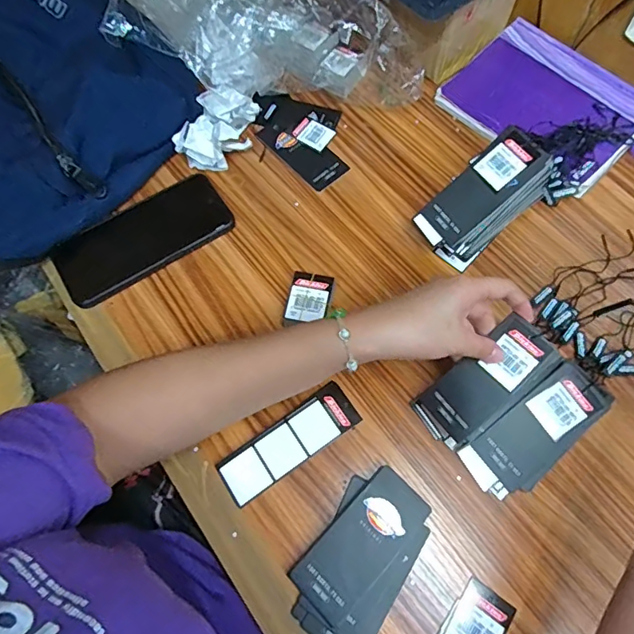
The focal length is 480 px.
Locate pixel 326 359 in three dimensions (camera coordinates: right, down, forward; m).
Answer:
(0.008, 0.029, 0.337)

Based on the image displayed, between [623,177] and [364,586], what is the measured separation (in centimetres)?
48.8

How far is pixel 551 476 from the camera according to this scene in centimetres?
39.4

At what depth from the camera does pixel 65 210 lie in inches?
18.89

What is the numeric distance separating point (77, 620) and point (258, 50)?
1.743ft

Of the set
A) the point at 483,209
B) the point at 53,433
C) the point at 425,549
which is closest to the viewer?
the point at 53,433

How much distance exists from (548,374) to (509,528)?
0.421ft

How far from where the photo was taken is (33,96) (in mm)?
519

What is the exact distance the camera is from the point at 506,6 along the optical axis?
0.537 metres

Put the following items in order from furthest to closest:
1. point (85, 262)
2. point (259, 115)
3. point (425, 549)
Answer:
point (259, 115)
point (85, 262)
point (425, 549)

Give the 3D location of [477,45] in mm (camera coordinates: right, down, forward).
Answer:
(196, -329, 562)

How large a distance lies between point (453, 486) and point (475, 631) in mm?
99

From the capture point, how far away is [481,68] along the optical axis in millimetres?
564

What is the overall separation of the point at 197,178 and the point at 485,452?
0.394m

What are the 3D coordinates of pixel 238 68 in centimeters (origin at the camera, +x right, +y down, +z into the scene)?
(-8.7, -28.0, 53.7)

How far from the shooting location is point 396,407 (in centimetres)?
42.0

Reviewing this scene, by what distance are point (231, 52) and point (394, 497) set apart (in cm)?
49.2

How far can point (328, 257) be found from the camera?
0.496 m

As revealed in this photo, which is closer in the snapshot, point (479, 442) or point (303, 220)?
point (479, 442)

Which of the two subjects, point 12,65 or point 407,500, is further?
point 12,65

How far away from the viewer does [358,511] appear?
1.248ft

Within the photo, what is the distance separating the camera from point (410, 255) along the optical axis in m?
0.497

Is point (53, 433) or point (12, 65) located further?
point (12, 65)
